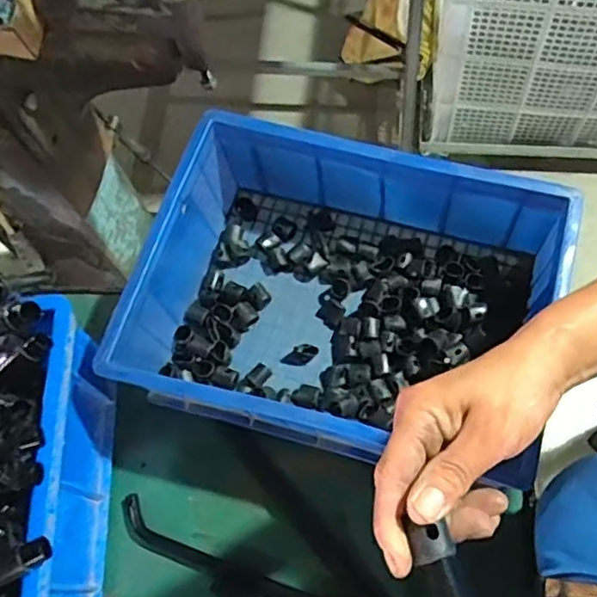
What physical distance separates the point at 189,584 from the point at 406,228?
464 millimetres

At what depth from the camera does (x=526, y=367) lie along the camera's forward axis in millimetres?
309

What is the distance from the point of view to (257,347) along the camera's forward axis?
2.384 ft

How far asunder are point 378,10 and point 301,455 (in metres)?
1.487

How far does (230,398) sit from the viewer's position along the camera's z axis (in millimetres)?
571

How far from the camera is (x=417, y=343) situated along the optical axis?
0.689 meters

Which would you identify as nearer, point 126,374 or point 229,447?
point 126,374

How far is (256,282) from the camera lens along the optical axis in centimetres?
74.7

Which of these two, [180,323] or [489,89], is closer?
[180,323]

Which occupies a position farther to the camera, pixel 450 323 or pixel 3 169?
pixel 3 169

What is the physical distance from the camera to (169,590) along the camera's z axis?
64.4 cm

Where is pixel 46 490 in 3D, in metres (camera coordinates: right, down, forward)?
(-0.214, 0.166, 0.559)

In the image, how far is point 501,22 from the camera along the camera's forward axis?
1.292 meters

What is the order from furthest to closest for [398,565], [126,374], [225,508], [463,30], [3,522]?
[463,30], [225,508], [126,374], [3,522], [398,565]

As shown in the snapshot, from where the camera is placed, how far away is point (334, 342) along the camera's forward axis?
0.722 meters

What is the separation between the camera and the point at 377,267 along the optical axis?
2.407 feet

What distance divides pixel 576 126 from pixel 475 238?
0.973 m

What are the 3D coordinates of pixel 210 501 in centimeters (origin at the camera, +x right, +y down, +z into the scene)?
(-9.3, 21.8, 67.9)

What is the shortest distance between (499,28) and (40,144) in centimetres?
95.8

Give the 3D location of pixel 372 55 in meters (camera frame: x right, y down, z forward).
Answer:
(0.212, -0.678, 1.734)

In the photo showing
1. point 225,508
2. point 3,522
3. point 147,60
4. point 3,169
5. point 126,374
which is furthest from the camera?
point 3,169

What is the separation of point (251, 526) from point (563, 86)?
1.238m

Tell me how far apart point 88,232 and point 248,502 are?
636 mm
